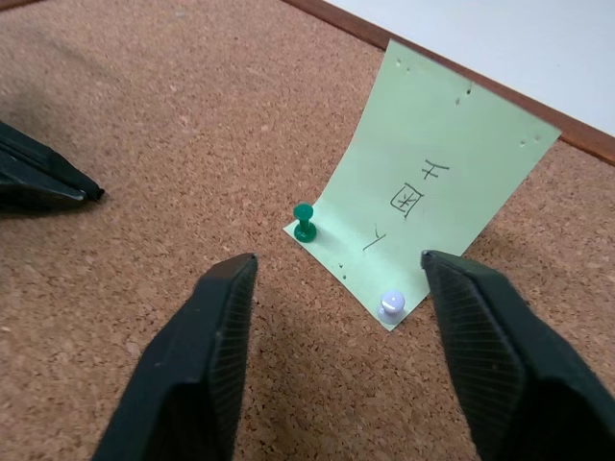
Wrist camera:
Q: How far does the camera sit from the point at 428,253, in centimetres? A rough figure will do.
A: The z-distance from the camera to the point at 428,253 is 11 cm.
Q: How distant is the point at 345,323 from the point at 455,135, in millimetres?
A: The vector from the point at 455,135 to the point at 345,323 has a length of 63 mm.
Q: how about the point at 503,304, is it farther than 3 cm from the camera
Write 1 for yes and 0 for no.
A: 1
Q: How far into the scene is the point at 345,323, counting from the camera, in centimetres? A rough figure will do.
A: The camera sees the point at 345,323 at a depth of 12 cm.
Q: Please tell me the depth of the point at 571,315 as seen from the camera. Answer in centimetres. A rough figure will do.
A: From the viewpoint of this photo, the point at 571,315 is 12 cm away.
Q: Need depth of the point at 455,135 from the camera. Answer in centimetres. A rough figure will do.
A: Measured from the camera, the point at 455,135 is 11 cm away.
